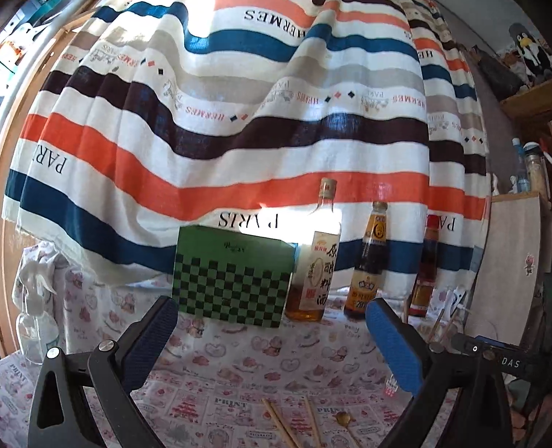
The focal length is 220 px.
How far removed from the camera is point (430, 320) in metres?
0.41

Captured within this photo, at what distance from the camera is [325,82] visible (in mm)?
438

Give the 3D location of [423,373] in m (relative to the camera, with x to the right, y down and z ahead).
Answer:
(0.052, 0.051, 0.052)

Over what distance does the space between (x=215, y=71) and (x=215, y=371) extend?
0.62 m

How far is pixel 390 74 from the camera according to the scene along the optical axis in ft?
1.32

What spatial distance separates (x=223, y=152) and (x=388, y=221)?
362 mm

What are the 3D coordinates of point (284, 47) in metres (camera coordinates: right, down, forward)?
(0.023, -0.418, 0.408)

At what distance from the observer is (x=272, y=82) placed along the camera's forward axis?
1.388ft

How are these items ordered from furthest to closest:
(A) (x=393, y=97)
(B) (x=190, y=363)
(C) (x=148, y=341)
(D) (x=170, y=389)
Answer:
1. (A) (x=393, y=97)
2. (B) (x=190, y=363)
3. (D) (x=170, y=389)
4. (C) (x=148, y=341)

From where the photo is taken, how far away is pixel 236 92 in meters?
0.42

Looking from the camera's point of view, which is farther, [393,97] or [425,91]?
[425,91]

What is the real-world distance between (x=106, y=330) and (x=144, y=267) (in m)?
0.16

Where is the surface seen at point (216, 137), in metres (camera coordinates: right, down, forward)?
(-0.121, -0.180, 0.431)

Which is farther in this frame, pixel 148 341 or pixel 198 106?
pixel 198 106

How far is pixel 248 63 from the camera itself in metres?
0.40

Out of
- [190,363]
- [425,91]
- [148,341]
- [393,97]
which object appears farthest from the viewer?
[425,91]

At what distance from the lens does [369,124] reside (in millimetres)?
434

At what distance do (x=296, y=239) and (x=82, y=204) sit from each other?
0.41m

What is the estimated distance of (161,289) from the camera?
0.36m

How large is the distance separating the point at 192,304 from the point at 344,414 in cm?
32.1

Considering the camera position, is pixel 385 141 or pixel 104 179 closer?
pixel 104 179

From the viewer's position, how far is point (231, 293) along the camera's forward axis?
0.32 meters

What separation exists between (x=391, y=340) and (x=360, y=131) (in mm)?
445
